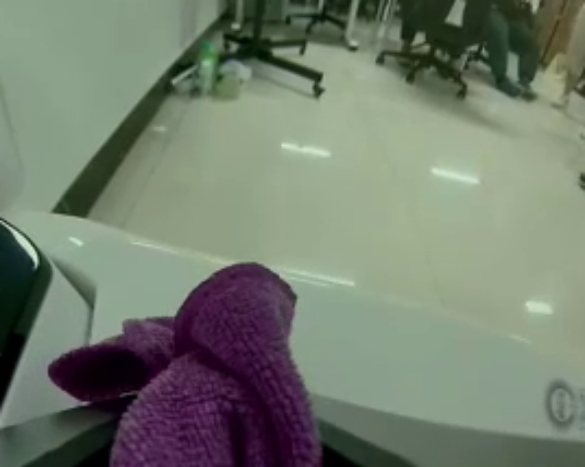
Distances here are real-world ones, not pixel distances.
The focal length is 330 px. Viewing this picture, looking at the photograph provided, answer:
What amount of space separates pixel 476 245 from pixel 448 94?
148.5cm

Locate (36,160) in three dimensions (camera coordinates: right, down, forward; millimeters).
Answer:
(-477, -141, 491)

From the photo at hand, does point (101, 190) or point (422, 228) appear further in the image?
point (422, 228)

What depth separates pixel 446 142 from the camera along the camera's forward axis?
5.077 feet

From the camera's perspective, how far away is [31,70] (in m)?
0.420

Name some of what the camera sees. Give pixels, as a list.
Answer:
- white seat (431,350)

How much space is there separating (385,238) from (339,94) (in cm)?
101.9

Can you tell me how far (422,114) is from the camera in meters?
1.738

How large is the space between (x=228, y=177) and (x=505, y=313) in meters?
0.921

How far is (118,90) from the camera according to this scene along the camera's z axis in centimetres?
82.5

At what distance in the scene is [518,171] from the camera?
1.543 metres

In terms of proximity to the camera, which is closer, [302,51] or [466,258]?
[466,258]

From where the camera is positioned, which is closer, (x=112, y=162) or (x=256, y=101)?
(x=112, y=162)

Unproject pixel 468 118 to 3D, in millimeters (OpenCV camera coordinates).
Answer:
(1056, -659, 1862)

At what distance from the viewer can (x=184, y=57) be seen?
150.9 cm

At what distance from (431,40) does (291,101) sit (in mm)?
1132

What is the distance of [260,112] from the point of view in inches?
54.66

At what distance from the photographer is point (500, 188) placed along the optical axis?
137.5 cm
